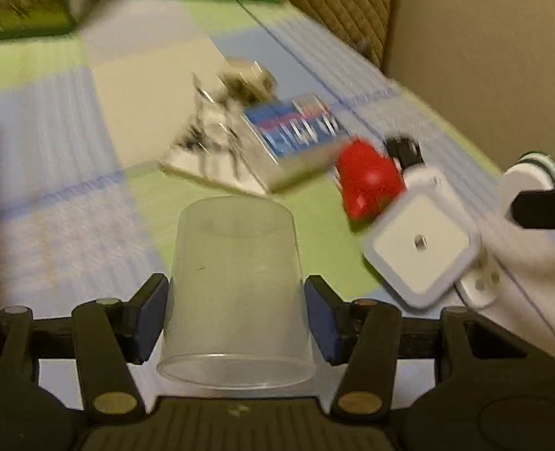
In terms of distance from the camera, does point (36,246) exceed point (10,21)?
=> no
Quick one: depth of point (405,55)? [mm]
=> about 959 mm
Please determine how far apart point (405,55) and point (341,350) are. [mm]
=> about 1011 mm
Who's farther from the camera here, point (434,303) or point (341,350)?
=> point (434,303)
How far back from the lens is point (328,221)? [mm]
=> about 307 mm
Could you work out the distance between point (434,303) and point (10,21)? [mm]
=> about 543 mm
I'd like to know the distance between point (36,246) and point (162,19). [mm]
=> about 352 mm
